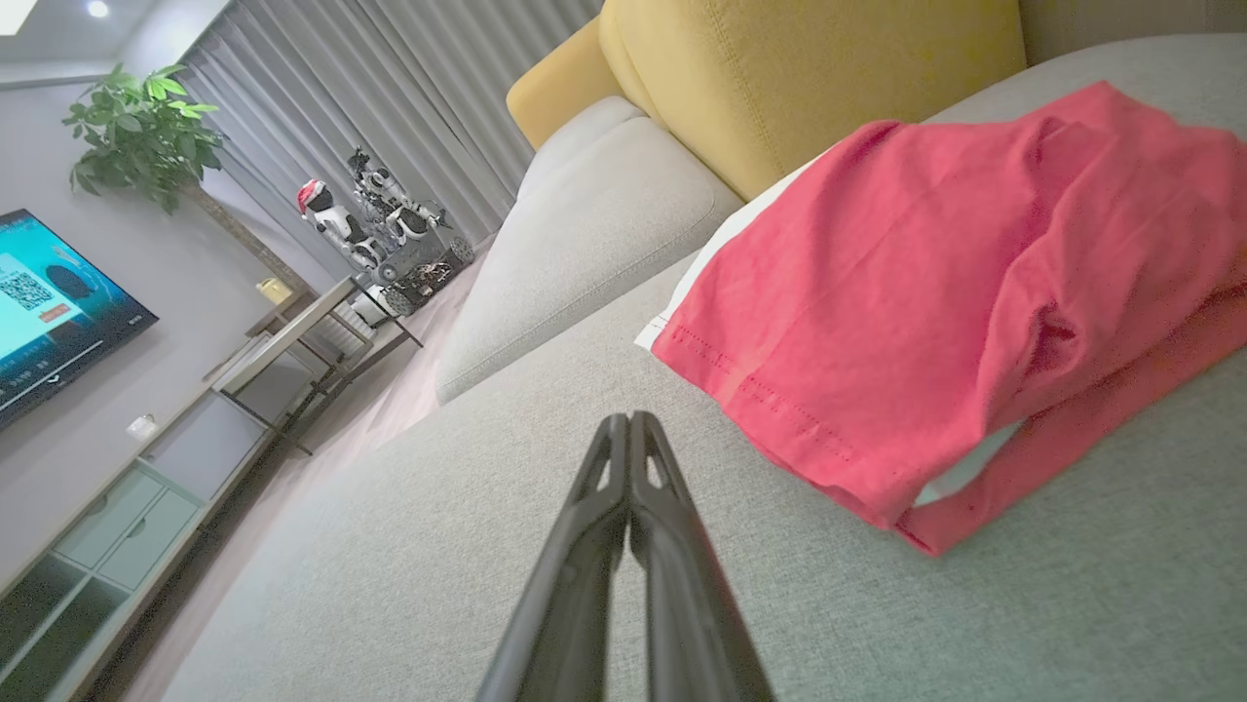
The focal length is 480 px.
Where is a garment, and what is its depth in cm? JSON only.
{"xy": [936, 292], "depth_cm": 16.7}
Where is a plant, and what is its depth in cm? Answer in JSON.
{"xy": [145, 127], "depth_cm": 255.8}
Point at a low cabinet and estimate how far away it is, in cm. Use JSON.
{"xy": [118, 508], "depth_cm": 174.1}
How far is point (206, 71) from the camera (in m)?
3.096
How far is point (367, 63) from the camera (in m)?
3.169
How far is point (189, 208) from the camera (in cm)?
292.1
